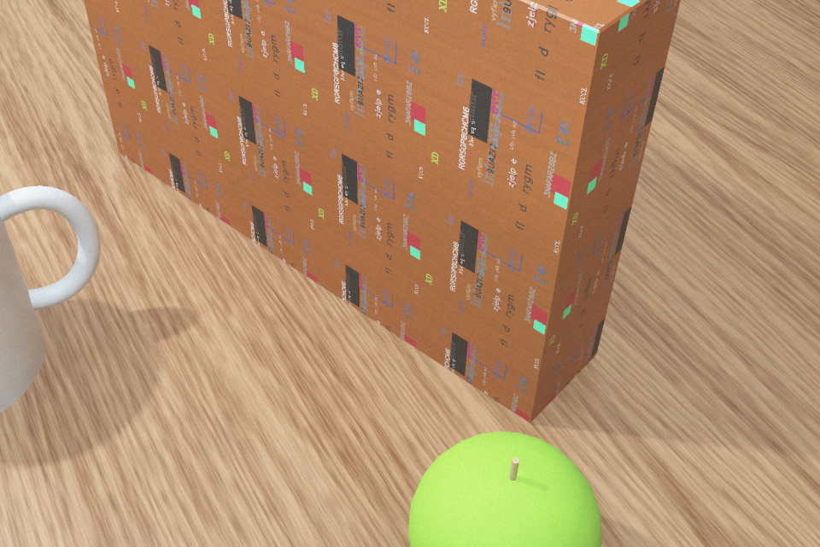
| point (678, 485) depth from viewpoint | 16.0 inches. |
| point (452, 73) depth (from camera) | 13.5 inches. |
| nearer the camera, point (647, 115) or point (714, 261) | Point (647, 115). |
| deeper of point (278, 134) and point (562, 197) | Point (278, 134). |
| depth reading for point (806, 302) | 19.2 inches. |
